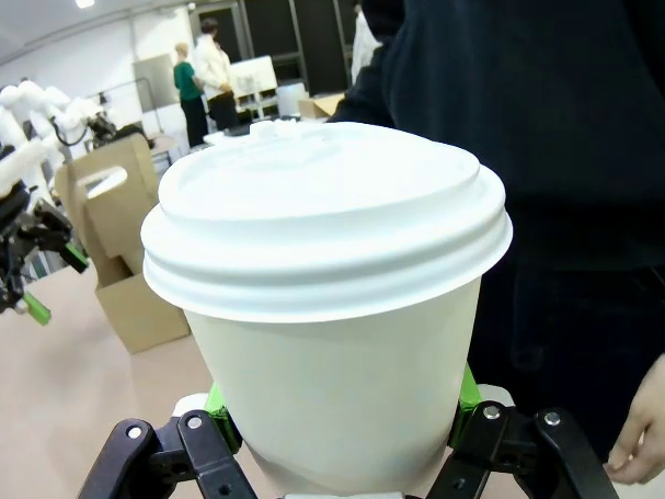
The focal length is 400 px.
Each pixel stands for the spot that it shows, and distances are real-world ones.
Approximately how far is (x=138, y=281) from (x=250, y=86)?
15.116 feet

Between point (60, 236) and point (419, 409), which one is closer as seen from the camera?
point (419, 409)

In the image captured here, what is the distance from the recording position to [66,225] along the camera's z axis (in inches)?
15.92

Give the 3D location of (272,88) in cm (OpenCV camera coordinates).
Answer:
(-75.8, -204.2, 476.0)

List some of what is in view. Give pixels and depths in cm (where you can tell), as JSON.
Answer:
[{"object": "carrier", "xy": [123, 252], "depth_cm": 46.8}, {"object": "cup", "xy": [333, 346]}]

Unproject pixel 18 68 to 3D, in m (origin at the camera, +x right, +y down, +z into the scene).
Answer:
(-4.543, -2.650, 4.064)

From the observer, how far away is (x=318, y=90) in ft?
20.478

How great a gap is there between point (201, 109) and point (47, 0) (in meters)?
2.280

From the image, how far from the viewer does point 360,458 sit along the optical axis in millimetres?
87

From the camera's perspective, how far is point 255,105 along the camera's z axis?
4740 millimetres

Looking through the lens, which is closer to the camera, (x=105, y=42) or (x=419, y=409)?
(x=419, y=409)

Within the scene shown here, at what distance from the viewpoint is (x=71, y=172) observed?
0.394 metres

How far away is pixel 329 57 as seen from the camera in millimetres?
6147

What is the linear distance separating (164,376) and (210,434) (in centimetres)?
34.1

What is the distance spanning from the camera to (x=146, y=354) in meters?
0.422

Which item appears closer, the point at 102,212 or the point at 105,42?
the point at 102,212

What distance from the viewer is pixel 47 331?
49.7 cm

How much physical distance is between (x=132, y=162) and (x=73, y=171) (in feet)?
0.242
